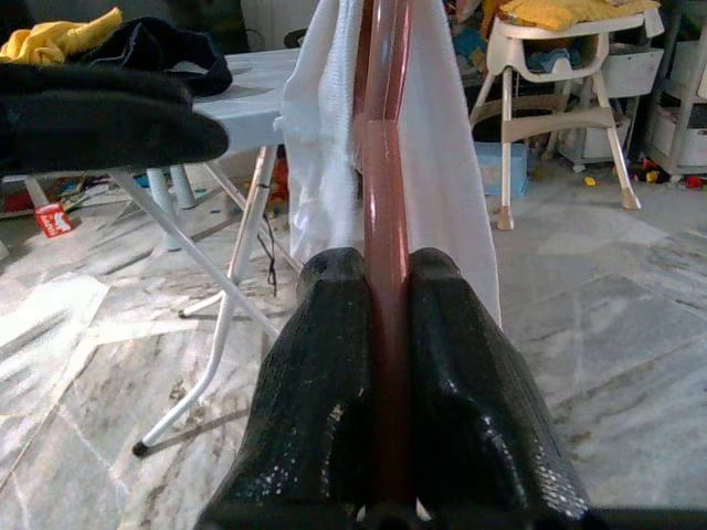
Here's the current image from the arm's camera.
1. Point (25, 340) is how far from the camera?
136cm or so.
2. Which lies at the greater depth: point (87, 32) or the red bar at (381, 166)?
It would be point (87, 32).
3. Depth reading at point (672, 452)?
That's 84cm.
